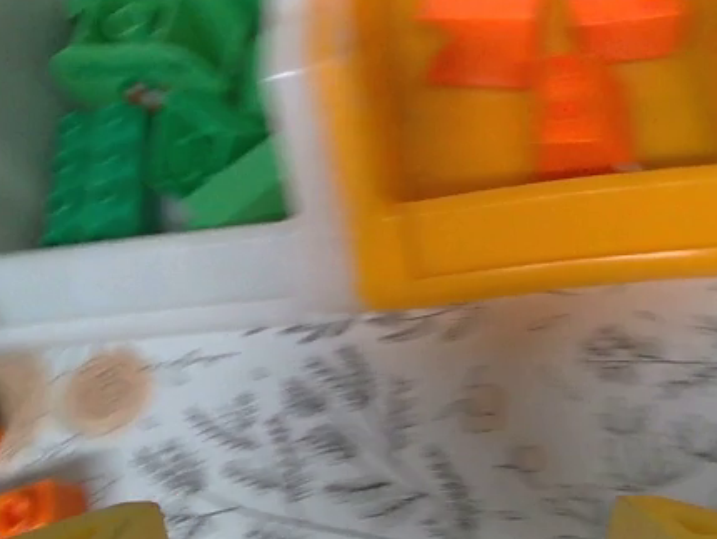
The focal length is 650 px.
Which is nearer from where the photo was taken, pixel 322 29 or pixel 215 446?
pixel 322 29

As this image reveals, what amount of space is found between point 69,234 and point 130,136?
41 millimetres

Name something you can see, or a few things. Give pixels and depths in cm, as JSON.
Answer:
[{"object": "yellow bin", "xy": [574, 222], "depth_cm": 15.7}]

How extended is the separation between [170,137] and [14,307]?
7.1 centimetres

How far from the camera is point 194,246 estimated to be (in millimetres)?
173

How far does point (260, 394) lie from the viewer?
199 millimetres

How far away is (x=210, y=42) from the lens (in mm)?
226

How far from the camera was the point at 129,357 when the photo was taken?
0.703ft

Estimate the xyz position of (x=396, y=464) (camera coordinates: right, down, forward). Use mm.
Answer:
(11, 55, 181)

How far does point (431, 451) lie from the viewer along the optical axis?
0.592 feet

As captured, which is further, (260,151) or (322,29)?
(260,151)

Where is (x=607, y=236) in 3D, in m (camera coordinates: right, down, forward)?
(0.061, -0.008, 0.157)

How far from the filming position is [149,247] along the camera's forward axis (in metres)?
0.176

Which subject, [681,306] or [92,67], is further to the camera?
[92,67]

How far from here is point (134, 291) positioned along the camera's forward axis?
0.588ft

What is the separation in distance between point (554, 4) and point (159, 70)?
142 mm

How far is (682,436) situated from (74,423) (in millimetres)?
181

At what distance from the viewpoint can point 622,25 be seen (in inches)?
8.33
